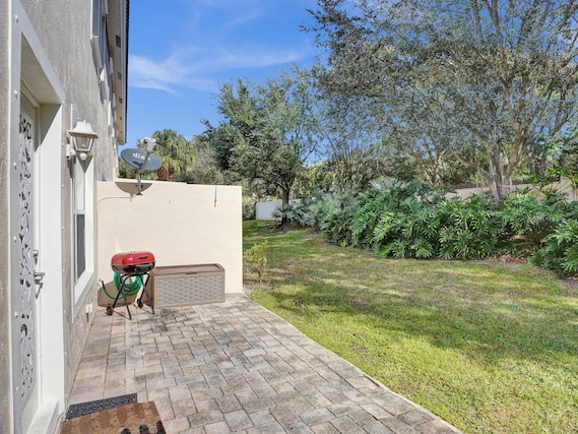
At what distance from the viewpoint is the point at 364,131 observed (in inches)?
664

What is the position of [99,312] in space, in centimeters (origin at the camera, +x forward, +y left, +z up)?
(580, 291, -146)

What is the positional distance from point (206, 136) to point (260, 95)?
14.9 ft

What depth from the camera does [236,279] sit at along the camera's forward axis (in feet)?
23.4

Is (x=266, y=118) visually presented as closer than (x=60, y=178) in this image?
No

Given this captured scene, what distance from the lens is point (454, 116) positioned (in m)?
11.1

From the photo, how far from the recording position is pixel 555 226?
9101mm

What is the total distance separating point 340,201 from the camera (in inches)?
629

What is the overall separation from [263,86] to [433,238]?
44.2ft

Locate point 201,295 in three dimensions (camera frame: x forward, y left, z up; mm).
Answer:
(6238, 1448, -1298)

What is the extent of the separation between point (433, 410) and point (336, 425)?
2.82 feet

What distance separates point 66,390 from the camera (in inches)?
118

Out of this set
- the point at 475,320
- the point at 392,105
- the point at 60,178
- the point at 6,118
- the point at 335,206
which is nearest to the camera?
the point at 6,118

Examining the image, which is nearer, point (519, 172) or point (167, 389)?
point (167, 389)

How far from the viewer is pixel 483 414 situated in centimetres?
298

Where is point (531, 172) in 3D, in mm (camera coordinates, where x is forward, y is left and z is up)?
(11827, -7781, 1433)

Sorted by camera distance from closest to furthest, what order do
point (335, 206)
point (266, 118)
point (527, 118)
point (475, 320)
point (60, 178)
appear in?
point (60, 178) → point (475, 320) → point (527, 118) → point (335, 206) → point (266, 118)

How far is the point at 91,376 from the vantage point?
11.9 ft

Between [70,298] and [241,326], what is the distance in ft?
7.54

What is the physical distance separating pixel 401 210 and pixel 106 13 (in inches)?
377

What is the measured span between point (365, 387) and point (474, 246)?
829 cm

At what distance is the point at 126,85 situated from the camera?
38.9ft

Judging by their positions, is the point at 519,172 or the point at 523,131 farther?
the point at 519,172
